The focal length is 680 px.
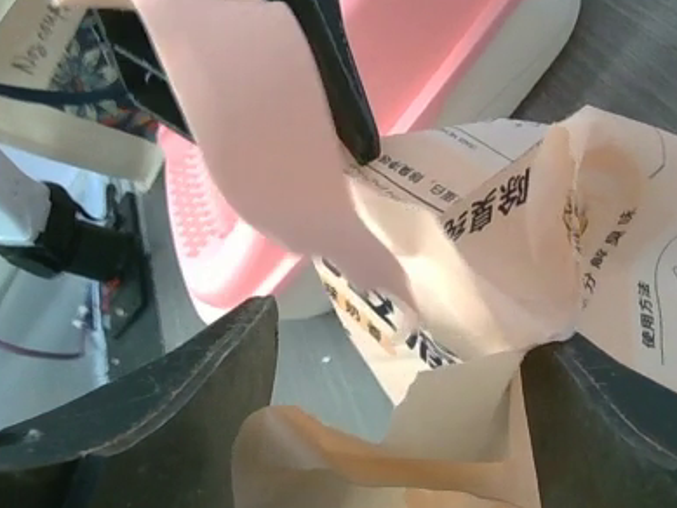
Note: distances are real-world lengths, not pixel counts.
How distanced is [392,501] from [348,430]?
13.00 inches

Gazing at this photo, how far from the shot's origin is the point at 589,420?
93 mm

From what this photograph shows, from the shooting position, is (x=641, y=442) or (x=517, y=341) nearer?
(x=641, y=442)

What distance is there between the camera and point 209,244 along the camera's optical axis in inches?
19.17

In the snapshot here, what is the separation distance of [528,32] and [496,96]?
0.141 ft

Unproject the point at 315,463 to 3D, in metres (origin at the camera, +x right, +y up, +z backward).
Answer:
(-0.004, -0.037, -0.122)

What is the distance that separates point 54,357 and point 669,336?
85.4cm

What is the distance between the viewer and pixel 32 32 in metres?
0.70

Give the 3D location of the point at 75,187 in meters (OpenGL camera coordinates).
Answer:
(-0.378, 0.098, -1.025)

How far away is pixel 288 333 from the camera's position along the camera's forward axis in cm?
54.2

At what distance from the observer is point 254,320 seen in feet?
0.45

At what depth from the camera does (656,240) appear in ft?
0.58

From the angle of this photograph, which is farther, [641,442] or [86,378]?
[86,378]

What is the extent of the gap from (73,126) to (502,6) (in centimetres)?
57.8

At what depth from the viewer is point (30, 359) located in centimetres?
99.0

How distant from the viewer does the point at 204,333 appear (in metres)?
0.12

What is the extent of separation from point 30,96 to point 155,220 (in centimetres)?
18.1

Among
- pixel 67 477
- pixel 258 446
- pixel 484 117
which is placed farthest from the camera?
pixel 484 117

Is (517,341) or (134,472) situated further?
(517,341)

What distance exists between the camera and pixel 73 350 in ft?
2.85

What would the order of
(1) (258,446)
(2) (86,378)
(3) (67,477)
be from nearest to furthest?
(3) (67,477) < (1) (258,446) < (2) (86,378)

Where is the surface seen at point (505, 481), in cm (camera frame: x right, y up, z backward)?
(3.3, -4.5, -13.3)

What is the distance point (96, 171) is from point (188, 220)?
34.9 centimetres
